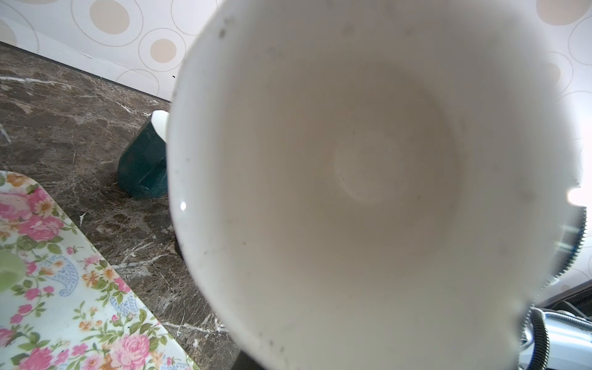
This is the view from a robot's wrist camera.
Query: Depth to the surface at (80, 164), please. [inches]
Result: 11.0
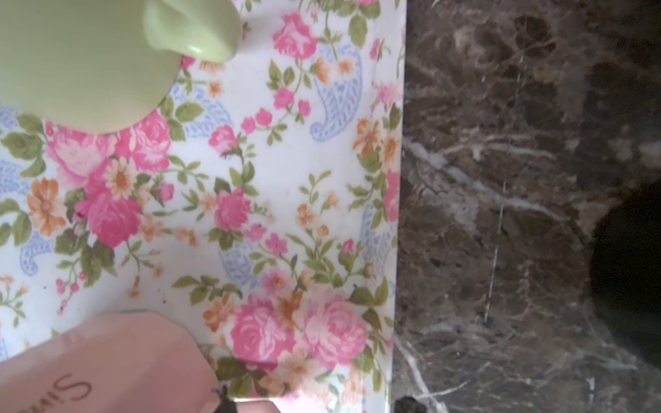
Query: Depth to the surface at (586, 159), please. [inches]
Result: 5.7
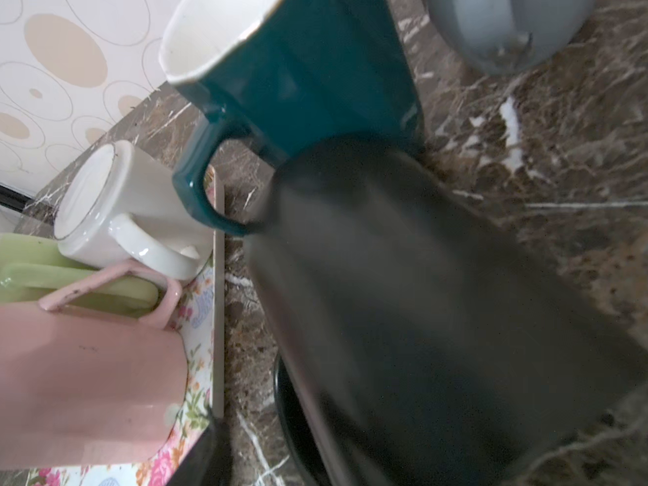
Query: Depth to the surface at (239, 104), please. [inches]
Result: 4.2
